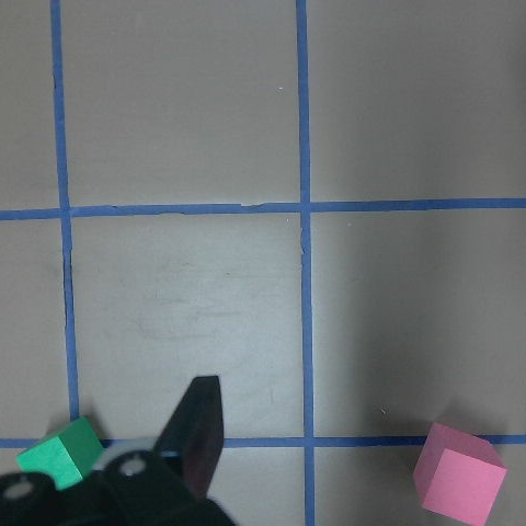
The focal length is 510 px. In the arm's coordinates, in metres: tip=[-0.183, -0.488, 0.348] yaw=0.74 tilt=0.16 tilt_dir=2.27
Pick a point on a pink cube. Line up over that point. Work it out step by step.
Pink cube: at (458, 473)
Going straight down, the gripper lands at: (355, 283)
Error right in the picture ≈ 0.089 m
Error up in the picture ≈ -0.168 m
Picture right, in the arm's axes = (cos(yaw), sin(yaw)) = (cos(0.74), sin(0.74)) = (0.738, 0.674)
Picture up, in the arm's axes = (-sin(yaw), cos(yaw)) = (-0.674, 0.738)
Move = error right × picture right + error up × picture up = 0.089 × (0.738, 0.674) + (-0.168) × (-0.674, 0.738) = (0.179, -0.064) m
New position = tip + move = (-0.183, -0.488) + (0.179, -0.064) = (-0.004, -0.552) m
Distance to move = √(0.179² + (-0.064)²) = 0.190 m
Lined up before the move (within 0.02 m)? 0.190 ≥ 0.02, so no
